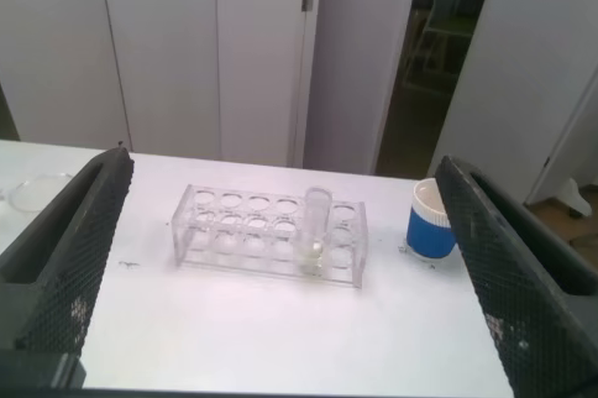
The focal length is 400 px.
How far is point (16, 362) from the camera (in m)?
0.063
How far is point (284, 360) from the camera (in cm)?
42.0
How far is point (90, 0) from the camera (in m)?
1.367
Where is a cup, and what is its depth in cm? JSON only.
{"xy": [430, 235], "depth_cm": 50.0}
